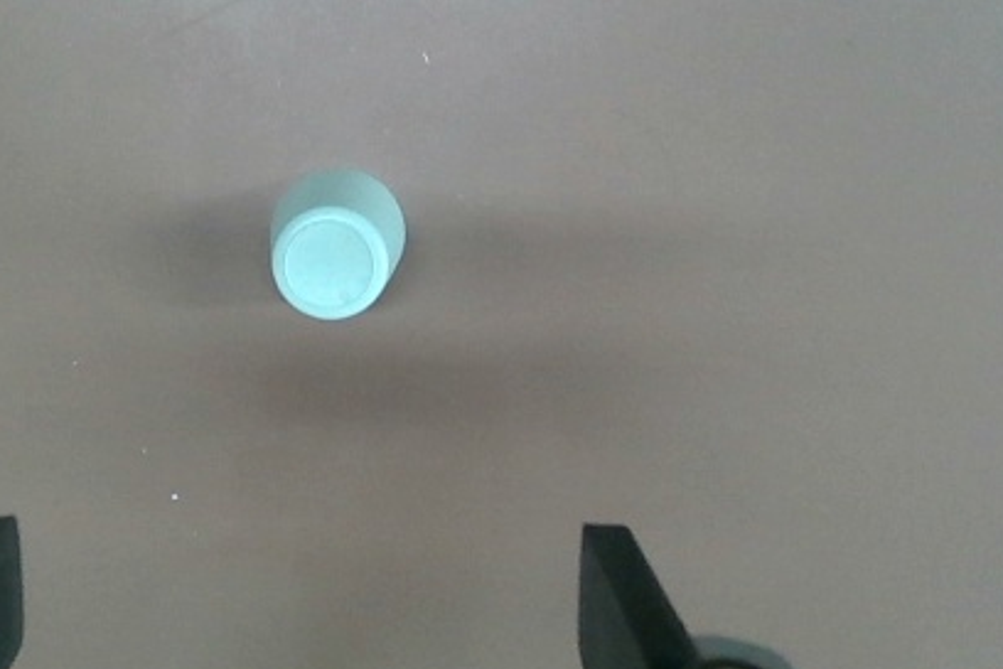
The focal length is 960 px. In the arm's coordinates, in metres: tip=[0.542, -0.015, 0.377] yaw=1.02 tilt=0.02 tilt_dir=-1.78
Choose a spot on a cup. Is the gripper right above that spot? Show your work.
Cup: pixel (338, 252)
Spot straight below the gripper: (356, 245)
Offset right in the picture ≈ -0.010 m
Offset up in the picture ≈ -0.004 m
Picture right, in the arm's axes = (cos(yaw), sin(yaw)) = (cos(1.02), sin(1.02)) = (0.523, 0.852)
Picture up, in the arm's axes = (-sin(yaw), cos(yaw)) = (-0.852, 0.523)
Move = offset right × picture right + offset up × picture up = -0.010 × (0.523, 0.852) + (-0.004) × (-0.852, 0.523) = (-0.002, -0.011) m
Goal = tip + move = (0.542, -0.015) + (-0.002, -0.011) = (0.540, -0.026) m
Length of the move = √((-0.002)² + (-0.011)²) = 0.011 m
Lined up (within 0.02 m)? 0.011 < 0.02, so yes
